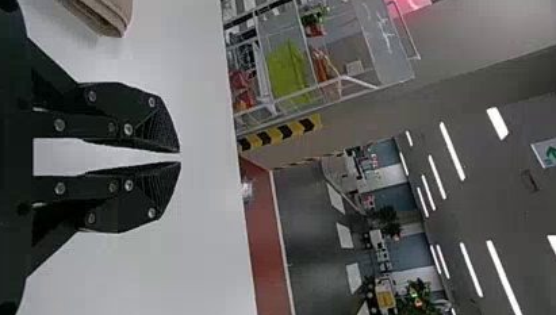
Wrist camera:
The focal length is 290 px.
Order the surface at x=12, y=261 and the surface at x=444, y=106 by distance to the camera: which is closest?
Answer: the surface at x=12, y=261
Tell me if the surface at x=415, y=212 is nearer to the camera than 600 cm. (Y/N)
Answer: N
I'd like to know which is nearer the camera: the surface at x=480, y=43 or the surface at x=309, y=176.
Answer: the surface at x=480, y=43
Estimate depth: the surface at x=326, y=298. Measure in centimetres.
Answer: approximately 418 cm
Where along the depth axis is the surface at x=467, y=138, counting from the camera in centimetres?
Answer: approximately 498 cm
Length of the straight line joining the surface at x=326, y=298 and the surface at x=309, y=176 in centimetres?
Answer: approximately 208 cm
